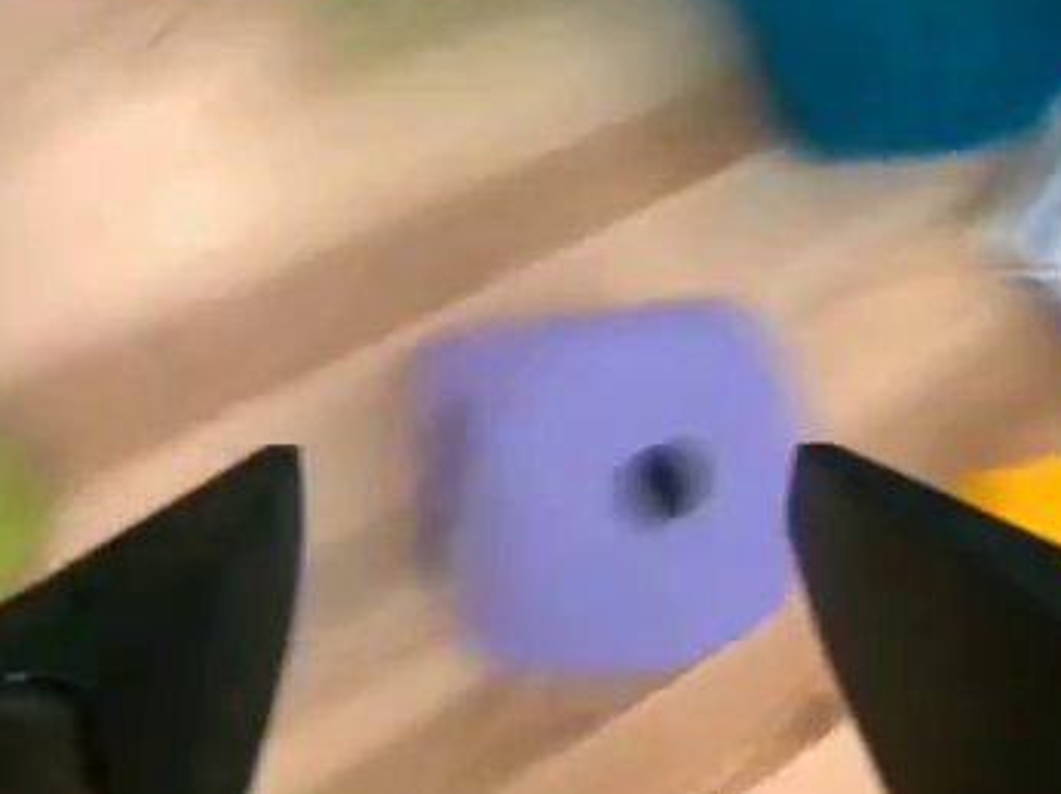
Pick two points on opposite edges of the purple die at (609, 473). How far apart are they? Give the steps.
Physical span ≈ 7.5 cm
Edges: (601, 314), (620, 666)
Apparent span = sqrt((620 - 601)^2 + (666 - 314)^2) = 353 px
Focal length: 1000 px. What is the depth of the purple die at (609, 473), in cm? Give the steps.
Depth = focal length * physical span / apparent span = 1000 * 7.5 / 353 = 21.2 cm
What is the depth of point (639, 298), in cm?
30.3
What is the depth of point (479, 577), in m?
0.207
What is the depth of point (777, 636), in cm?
31.0
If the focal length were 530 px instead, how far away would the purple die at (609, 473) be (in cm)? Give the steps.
Depth = focal length * physical span / apparent span = 530 * 7.5 / 353 = 11.3 cm
